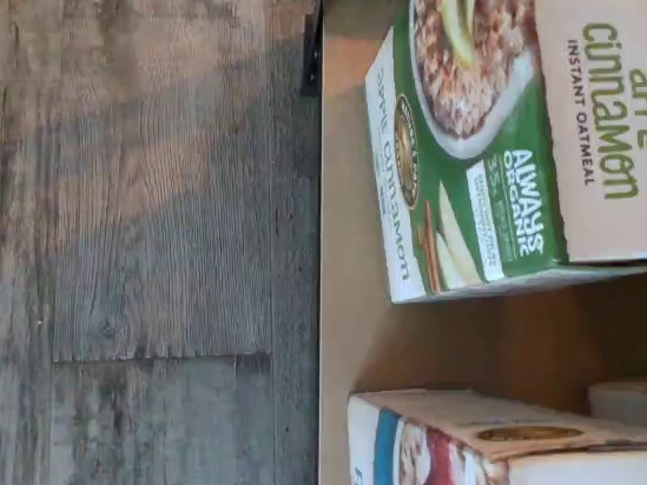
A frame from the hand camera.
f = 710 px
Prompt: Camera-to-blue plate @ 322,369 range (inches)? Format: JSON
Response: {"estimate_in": null}

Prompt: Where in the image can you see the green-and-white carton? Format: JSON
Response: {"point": [525, 123]}

